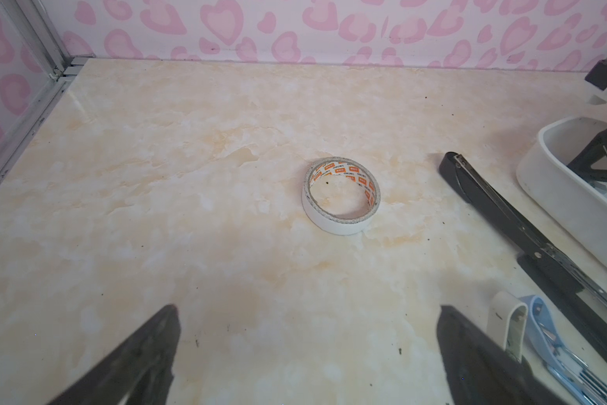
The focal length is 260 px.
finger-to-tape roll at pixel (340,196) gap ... 9.5 inches.
